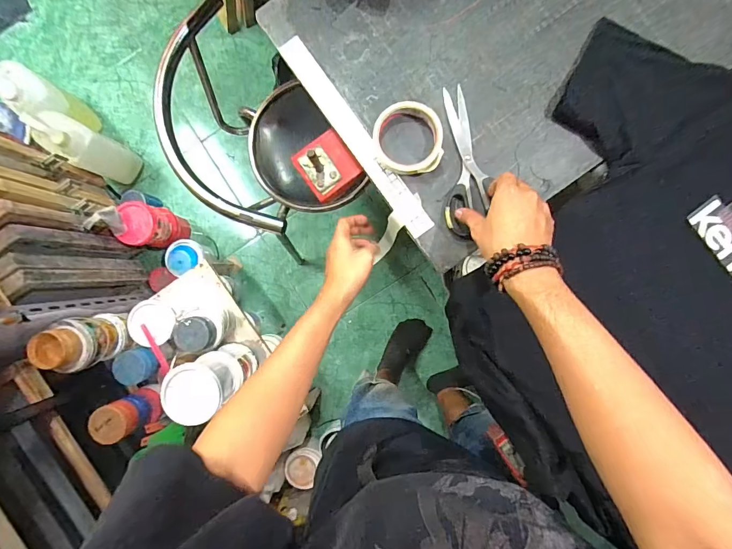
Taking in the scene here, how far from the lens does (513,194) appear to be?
1.412 ft

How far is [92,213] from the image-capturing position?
44.67 inches

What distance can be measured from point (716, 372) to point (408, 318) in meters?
0.940

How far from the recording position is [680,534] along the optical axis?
0.888ft

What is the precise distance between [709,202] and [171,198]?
155.1cm

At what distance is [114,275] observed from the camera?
119.3 cm

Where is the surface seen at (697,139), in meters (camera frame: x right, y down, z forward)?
(0.443, -0.181, 0.519)

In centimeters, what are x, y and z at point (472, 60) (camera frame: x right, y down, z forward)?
(14.7, -29.5, 53.6)

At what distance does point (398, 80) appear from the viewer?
54.0cm

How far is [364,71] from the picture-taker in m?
0.541

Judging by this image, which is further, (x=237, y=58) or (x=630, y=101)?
(x=237, y=58)

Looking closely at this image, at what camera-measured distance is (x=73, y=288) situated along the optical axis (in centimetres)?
102.6

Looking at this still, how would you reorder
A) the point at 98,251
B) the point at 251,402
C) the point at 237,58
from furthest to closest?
the point at 237,58 → the point at 98,251 → the point at 251,402

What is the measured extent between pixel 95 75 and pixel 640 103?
5.761 ft

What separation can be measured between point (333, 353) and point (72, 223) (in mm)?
883

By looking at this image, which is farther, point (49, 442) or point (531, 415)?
point (49, 442)

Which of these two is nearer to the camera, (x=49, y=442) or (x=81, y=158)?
(x=49, y=442)

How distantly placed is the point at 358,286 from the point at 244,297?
1.003 m

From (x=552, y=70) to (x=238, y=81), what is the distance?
50.83 inches

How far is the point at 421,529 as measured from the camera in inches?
10.24

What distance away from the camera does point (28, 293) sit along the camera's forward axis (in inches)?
35.55

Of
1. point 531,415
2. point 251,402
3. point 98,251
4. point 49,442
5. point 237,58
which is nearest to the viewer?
point 251,402

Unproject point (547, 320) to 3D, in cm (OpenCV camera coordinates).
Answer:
(17.0, 4.3, 36.2)
